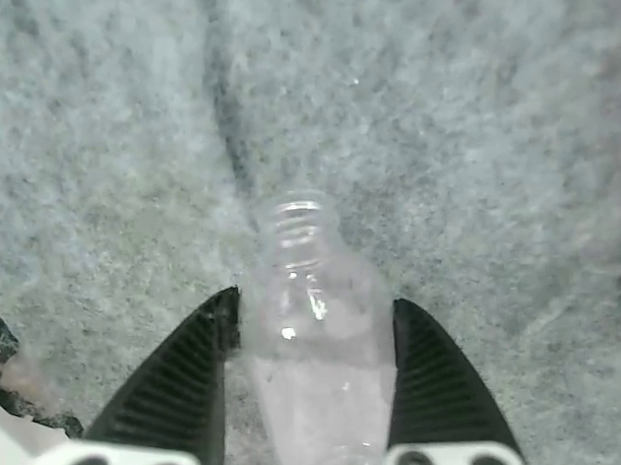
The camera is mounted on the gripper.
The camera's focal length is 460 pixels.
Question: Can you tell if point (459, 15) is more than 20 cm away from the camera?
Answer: No.

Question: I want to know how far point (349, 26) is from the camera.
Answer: Roughly 10.5 cm.

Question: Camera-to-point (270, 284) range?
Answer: Roughly 13.4 cm.

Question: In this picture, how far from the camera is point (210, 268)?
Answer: Roughly 14.6 cm.

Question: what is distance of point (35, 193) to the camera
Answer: Roughly 14.4 cm.

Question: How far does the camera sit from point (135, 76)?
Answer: Roughly 11.9 cm.

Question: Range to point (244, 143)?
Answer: Roughly 12.3 cm.

